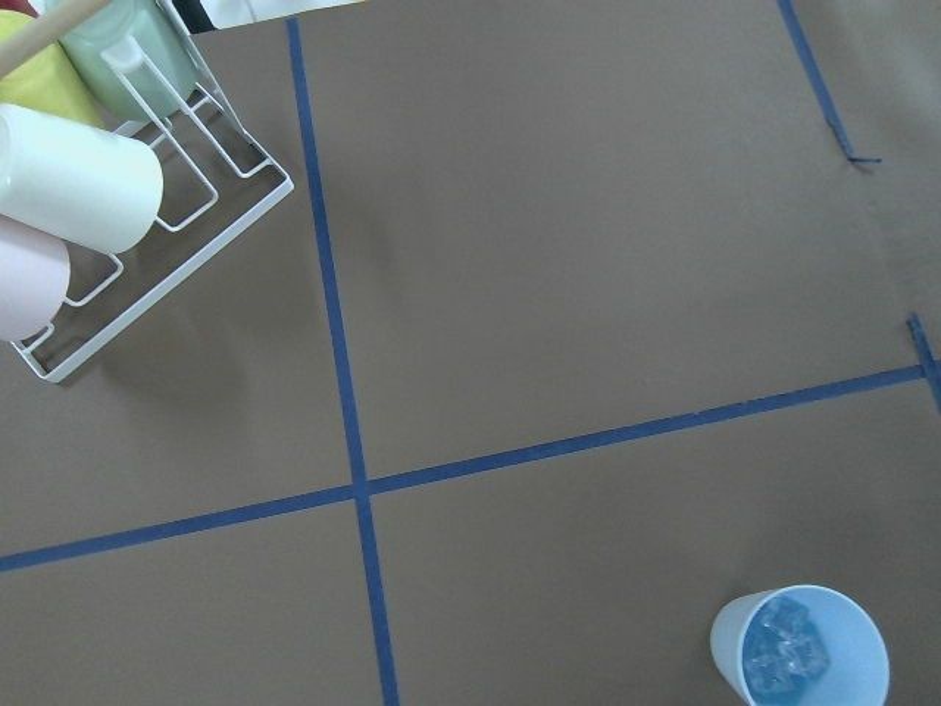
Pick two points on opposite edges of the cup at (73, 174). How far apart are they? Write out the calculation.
Real size ≈ 6.6 cm
Edges: (56, 235), (88, 126)
Size in pixels = √((88 − 56)² + (235 − 126)²) = 114 px
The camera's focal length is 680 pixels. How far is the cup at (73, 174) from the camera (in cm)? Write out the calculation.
Depth = focal length × real size ÷ size in pixels = 680 × 6.6 ÷ 114 = 39.4 cm
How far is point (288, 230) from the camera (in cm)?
51.6
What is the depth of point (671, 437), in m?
0.468
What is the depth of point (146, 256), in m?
0.511
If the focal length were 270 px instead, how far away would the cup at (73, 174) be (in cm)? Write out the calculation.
Depth = focal length × real size ÷ size in pixels = 270 × 6.6 ÷ 114 = 15.6 cm
